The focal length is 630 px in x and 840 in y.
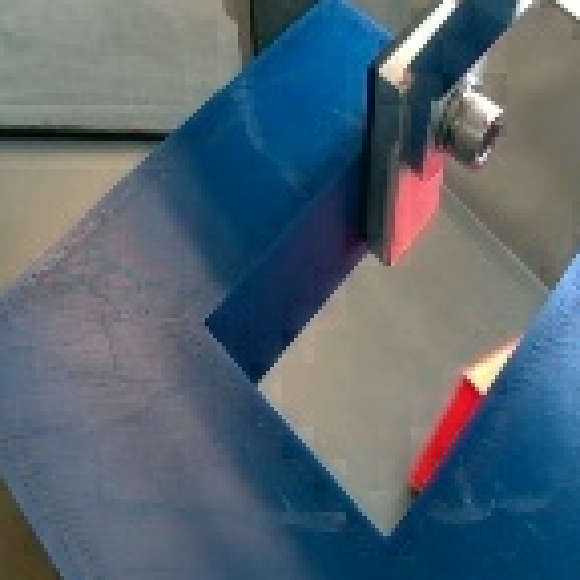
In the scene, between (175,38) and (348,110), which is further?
(175,38)

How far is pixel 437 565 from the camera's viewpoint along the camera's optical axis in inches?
3.48

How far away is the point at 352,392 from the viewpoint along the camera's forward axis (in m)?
0.313

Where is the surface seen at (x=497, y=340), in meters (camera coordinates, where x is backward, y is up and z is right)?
(-0.421, -0.026, 0.140)

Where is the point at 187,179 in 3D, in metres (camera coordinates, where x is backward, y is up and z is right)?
(-0.121, 0.016, -0.020)

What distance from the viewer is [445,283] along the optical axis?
443 mm

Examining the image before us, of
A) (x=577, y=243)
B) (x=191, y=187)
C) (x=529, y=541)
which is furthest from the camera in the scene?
(x=577, y=243)

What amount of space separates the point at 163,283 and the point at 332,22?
0.061 m

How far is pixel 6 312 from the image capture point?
0.362 ft

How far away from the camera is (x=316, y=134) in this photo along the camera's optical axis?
0.409ft

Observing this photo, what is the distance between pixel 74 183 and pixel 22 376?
23.5cm

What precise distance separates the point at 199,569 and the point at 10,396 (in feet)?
0.129

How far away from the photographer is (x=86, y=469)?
0.318 feet

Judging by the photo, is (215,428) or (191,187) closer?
(215,428)

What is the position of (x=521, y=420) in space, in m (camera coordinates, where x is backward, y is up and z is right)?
(-0.098, -0.015, 0.036)

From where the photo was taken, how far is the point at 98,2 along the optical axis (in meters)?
0.363

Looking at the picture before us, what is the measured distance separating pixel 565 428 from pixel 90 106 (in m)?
0.313

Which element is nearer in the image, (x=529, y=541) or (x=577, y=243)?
(x=529, y=541)

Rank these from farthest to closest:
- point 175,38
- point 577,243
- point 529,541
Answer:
1. point 577,243
2. point 175,38
3. point 529,541

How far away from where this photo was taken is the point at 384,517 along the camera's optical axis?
0.266 metres

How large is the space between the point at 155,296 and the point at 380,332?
10.40 inches

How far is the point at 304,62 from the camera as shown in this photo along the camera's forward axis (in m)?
0.134

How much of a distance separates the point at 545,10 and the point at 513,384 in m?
0.505
